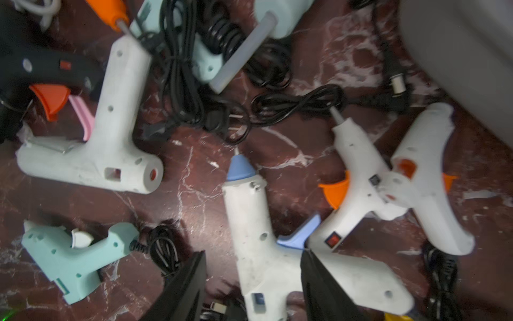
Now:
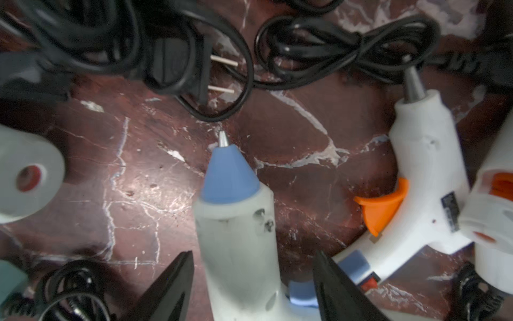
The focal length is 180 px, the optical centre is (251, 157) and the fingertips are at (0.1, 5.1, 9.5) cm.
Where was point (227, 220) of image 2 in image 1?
[237, 186]
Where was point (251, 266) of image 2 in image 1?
[250, 212]
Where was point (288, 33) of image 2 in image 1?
[265, 101]
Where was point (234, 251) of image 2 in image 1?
[241, 202]
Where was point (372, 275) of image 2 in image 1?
[334, 234]
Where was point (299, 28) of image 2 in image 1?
[269, 98]
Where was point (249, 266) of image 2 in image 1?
[248, 211]
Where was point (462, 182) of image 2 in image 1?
[381, 168]
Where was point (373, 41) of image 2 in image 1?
[306, 99]
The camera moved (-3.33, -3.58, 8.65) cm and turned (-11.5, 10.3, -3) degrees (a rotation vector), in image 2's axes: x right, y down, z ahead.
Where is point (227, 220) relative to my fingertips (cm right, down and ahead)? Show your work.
Match in image 1: (237, 186)
Lens distortion: small
Corrected for the turn = (237, 186) rotated by (11.5, -10.3, 3) degrees = (203, 148)
Disparity in y = 148 - 220 = -72 px
Pixels from centre = 148 - 157 = -9 px
Depth = (focal length × move down - pixels from centre × move ahead) / disparity = (180 × (-3.58) - (-9) × 8.65) / (-72) = (-644.4 - (-77.85)) / (-72) = -566.55 / (-72) = 7.9 cm
Right of the camera ≈ -1.1 cm
Down from the camera ≈ 2.5 cm
Offset = (right, down, depth) - fingertips = (-1.1, 2.5, 7.9) - (0.1, 5.1, 9.5) = (-1.2, -2.6, -1.6) cm
If I closed now, would that point be between the fingertips? no
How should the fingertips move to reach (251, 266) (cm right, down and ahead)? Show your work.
Match in image 1: (250, 212)
Lens distortion: small
Corrected for the turn = (250, 212) rotated by (11.5, -10.3, 3) degrees = (216, 174)
Disparity in y = 174 - 266 = -92 px
Pixels from centre = 174 - 157 = 17 px
Depth = (focal length × move down - pixels from centre × move ahead) / disparity = (180 × (-3.58) - 17 × 8.65) / (-92) = (-644.4 - 147.05) / (-92) = -791.45 / (-92) = 8.6 cm
Right of the camera ≈ 0.0 cm
Down from the camera ≈ 4.8 cm
Offset = (right, down, depth) - fingertips = (0.0, 4.8, 8.6) - (0.1, 5.1, 9.5) = (-0.1, -0.3, -0.9) cm
If I closed now, would that point be between the fingertips? yes
